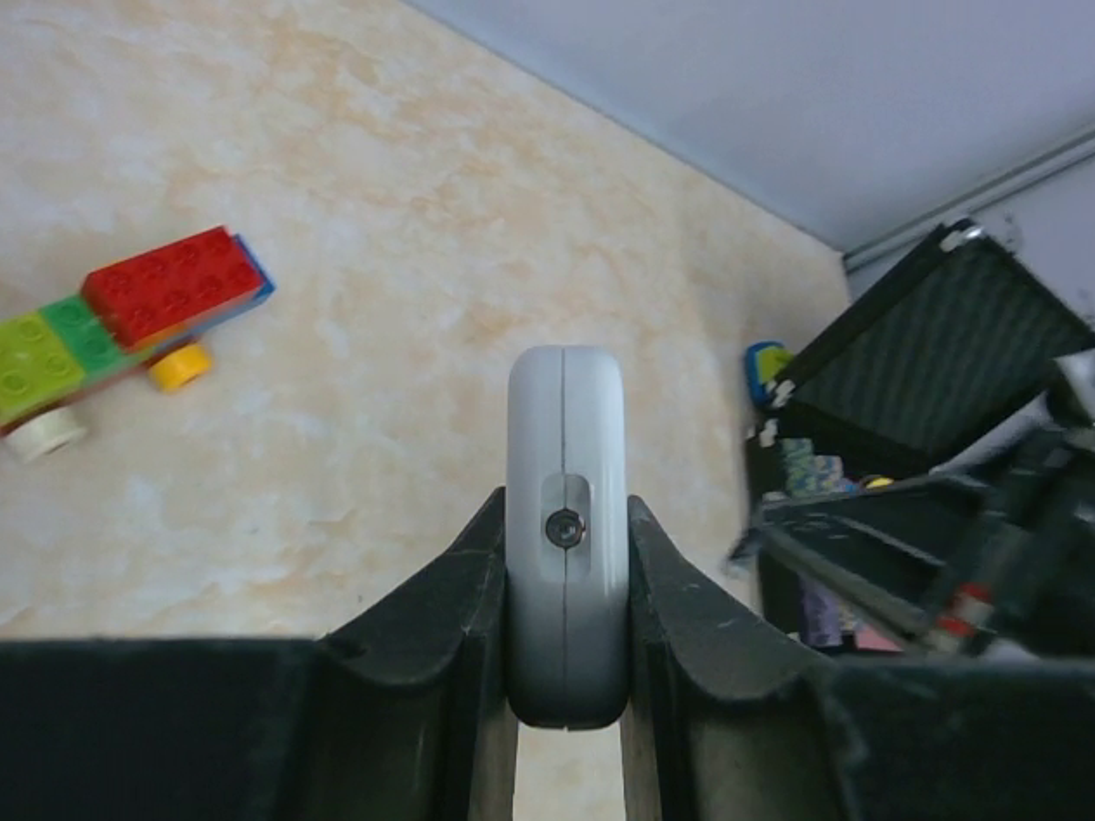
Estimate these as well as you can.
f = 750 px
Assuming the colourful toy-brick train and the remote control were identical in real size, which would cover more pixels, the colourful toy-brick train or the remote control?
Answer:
The remote control.
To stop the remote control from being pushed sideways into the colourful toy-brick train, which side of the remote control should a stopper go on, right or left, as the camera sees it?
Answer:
Left.
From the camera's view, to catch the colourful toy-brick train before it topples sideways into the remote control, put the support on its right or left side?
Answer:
Right.
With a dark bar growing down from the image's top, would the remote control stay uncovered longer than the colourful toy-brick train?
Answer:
Yes.
